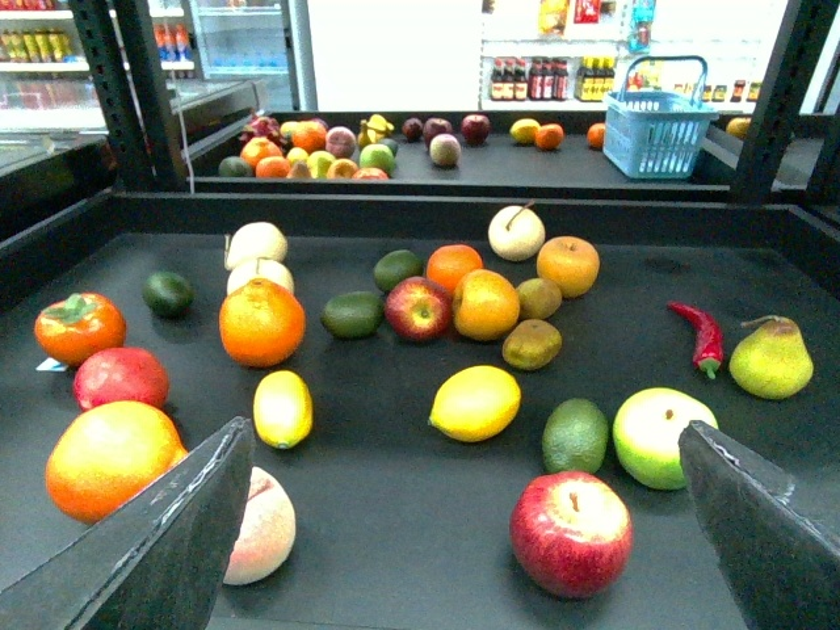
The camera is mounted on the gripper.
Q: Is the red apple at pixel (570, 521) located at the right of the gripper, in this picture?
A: yes
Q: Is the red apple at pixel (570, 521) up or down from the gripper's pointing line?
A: down
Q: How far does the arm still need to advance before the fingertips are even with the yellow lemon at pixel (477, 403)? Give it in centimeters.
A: approximately 31.7 centimeters
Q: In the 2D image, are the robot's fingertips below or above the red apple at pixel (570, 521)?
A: above
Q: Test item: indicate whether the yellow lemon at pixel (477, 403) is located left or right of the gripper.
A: right
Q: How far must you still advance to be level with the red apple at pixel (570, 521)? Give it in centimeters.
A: approximately 16.1 centimeters
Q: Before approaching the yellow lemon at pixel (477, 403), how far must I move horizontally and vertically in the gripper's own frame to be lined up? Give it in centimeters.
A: 4.5 centimeters right, 24.8 centimeters down
